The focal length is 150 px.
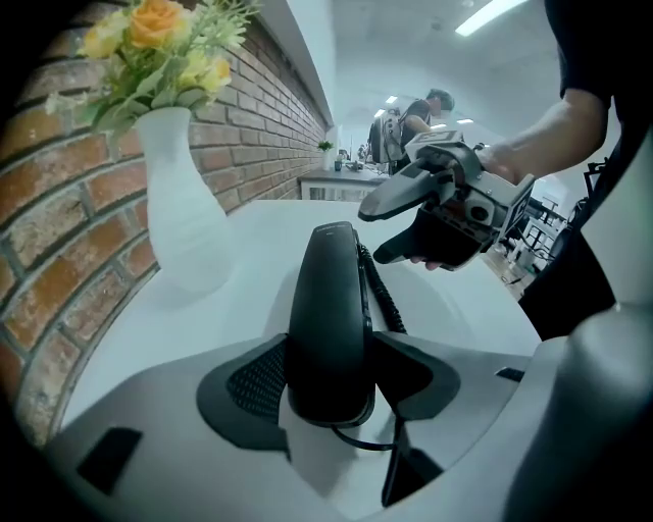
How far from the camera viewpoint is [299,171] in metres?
0.963

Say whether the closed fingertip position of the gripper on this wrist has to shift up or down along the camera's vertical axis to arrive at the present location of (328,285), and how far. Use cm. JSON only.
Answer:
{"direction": "up", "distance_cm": 3.4}

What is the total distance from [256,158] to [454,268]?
61.2 cm

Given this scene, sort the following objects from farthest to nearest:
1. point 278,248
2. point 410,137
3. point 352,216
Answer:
point 410,137
point 352,216
point 278,248

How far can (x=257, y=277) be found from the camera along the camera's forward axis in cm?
18.3

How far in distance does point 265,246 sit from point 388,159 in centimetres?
118.3

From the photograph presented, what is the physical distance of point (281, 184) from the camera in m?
0.692

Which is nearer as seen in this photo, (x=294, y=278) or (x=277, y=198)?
(x=294, y=278)

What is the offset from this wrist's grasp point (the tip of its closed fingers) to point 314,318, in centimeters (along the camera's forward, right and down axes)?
(-0.8, -1.7, -1.2)

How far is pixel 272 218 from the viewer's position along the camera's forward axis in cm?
33.7

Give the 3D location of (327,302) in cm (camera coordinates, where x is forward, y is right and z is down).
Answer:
(10.6, 0.0, 3.0)

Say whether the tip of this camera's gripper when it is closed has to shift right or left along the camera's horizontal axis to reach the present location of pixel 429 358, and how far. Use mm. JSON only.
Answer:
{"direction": "right", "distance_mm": 45}

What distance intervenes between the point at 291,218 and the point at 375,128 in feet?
3.876

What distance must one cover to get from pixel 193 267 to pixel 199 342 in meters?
0.076

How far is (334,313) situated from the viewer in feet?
0.334

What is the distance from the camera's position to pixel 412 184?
117mm

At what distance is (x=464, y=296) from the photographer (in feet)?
0.517

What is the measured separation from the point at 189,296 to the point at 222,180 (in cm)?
31.8

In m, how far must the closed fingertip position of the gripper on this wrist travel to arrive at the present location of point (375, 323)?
0.044

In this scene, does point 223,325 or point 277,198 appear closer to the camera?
point 223,325

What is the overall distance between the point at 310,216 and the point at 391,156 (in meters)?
1.046

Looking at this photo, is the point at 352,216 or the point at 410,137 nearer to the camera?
the point at 352,216

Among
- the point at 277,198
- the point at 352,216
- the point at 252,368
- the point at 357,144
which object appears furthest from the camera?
the point at 357,144

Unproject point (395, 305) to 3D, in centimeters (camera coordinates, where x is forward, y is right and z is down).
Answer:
(15.2, 7.2, 4.9)

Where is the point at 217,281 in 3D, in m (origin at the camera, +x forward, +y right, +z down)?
(0.162, -0.132, 0.027)

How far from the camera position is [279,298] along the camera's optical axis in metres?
0.160

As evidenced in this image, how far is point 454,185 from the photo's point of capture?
12.2 cm
